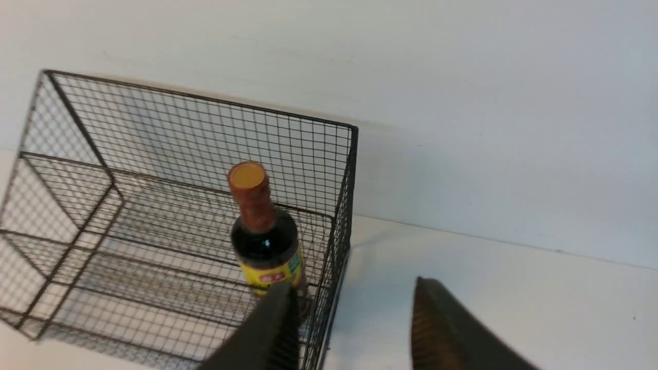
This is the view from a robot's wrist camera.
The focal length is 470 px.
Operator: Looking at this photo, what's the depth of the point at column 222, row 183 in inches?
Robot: 28.6 inches
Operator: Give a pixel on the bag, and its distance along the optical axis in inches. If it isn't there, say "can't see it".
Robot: can't see it
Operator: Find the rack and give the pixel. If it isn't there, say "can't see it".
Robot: column 169, row 221
